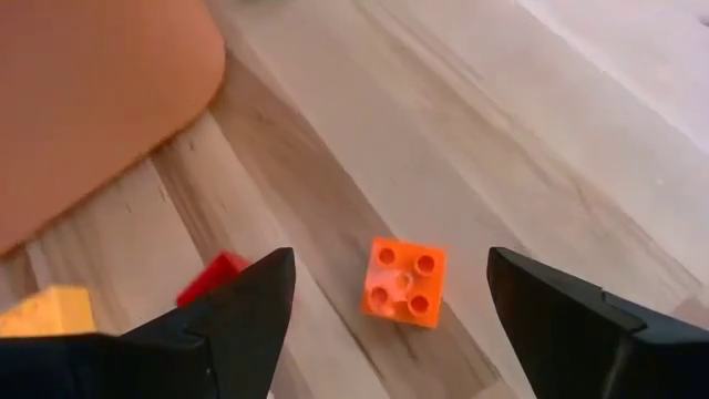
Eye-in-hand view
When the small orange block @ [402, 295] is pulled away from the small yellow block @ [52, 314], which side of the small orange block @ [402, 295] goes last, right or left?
left
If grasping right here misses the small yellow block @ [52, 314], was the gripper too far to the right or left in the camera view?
right
